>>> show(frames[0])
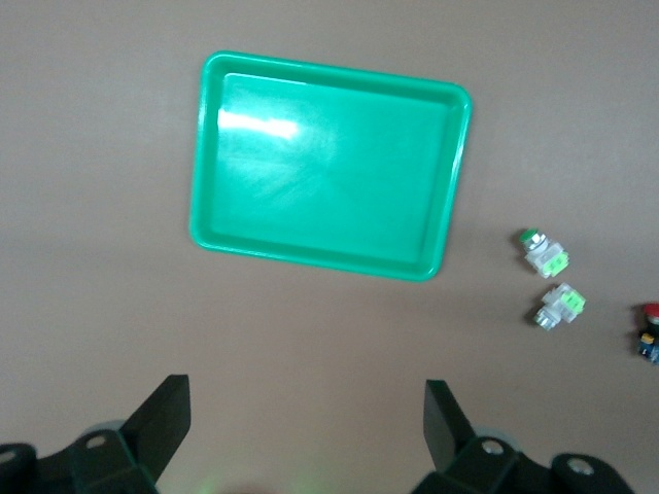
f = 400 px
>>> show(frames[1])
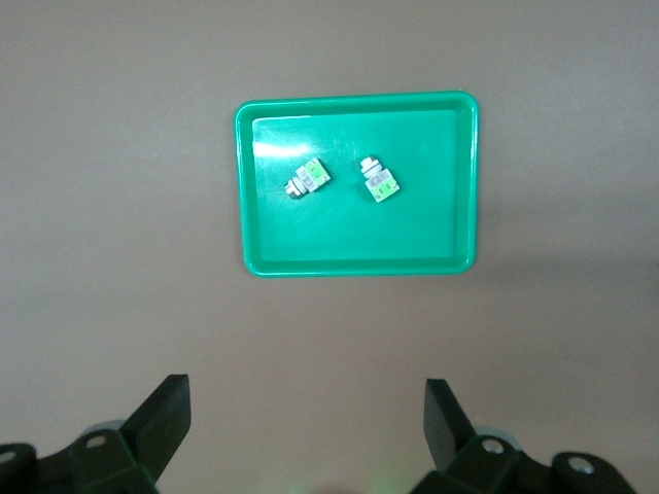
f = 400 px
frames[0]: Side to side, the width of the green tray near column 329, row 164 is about 338 mm.
